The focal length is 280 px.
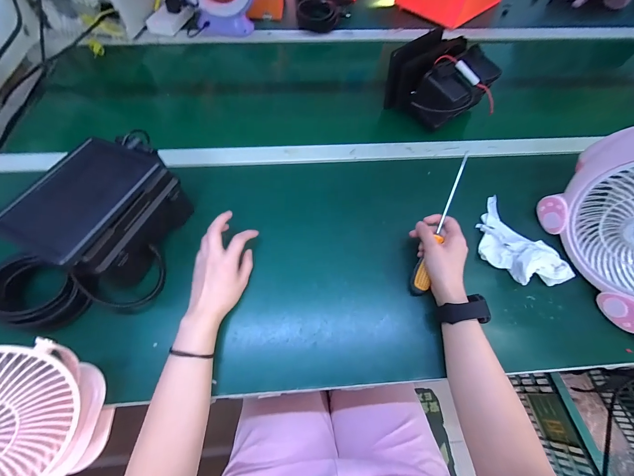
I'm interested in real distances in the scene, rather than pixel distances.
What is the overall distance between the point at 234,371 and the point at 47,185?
1.081 feet

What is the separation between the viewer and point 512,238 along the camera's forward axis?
47.2 centimetres

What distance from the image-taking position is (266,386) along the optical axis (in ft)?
1.243

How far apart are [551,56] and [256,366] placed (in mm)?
1647

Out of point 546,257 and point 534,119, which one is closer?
point 546,257

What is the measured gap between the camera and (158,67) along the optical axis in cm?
79.2

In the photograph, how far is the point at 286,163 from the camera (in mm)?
558

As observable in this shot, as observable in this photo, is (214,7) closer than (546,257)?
No

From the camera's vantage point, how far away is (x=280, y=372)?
387mm

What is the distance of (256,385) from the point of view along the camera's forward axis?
1.241 ft

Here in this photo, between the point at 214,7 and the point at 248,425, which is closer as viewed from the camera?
the point at 248,425

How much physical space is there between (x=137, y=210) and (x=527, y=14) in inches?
52.95

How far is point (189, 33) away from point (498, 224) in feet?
2.875

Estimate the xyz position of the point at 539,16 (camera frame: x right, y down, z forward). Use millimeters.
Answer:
(767, -762, 959)

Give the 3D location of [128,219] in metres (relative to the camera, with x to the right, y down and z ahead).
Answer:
(-0.250, -0.024, 0.371)

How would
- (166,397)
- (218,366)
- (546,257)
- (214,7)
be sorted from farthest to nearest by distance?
1. (214,7)
2. (546,257)
3. (218,366)
4. (166,397)

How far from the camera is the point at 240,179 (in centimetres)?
56.4

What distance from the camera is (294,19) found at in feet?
2.639

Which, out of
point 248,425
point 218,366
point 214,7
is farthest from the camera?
point 214,7

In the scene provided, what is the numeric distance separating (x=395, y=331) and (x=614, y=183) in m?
0.376

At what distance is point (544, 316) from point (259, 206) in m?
0.526

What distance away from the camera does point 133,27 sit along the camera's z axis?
0.697 m

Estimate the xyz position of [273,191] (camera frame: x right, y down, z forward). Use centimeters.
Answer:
(-9.2, -9.8, 58.1)
